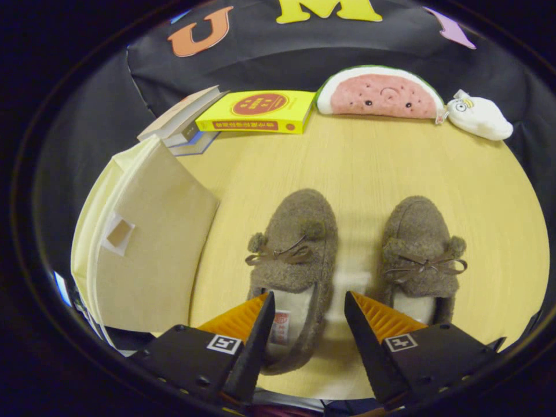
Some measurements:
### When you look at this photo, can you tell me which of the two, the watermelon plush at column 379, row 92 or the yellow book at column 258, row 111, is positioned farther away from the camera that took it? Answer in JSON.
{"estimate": "yellow book"}

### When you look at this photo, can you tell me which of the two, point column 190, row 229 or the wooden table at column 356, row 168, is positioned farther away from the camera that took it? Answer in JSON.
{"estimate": "wooden table at column 356, row 168"}

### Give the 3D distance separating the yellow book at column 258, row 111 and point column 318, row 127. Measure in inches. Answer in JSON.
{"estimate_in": 5.6}

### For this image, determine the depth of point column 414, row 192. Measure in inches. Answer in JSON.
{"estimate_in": 8.8}

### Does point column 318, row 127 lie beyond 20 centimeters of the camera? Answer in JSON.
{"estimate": true}

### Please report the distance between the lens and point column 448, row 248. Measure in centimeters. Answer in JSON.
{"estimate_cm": 10.6}

